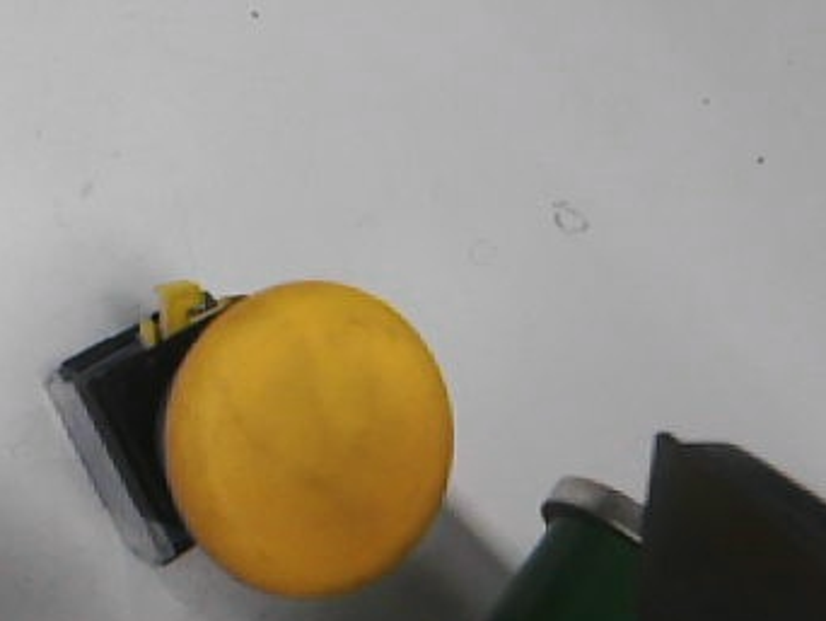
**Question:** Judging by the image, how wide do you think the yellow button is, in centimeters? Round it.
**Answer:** ~4 centimetres

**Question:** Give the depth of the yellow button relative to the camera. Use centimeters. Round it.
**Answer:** ~15 centimetres

